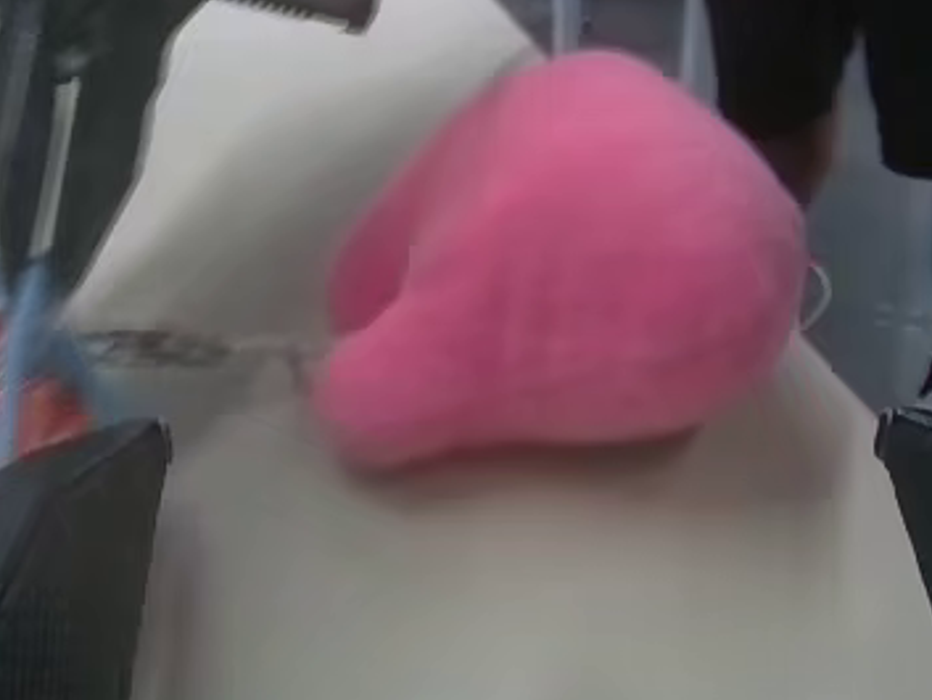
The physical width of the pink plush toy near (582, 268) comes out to 7.4 centimetres.
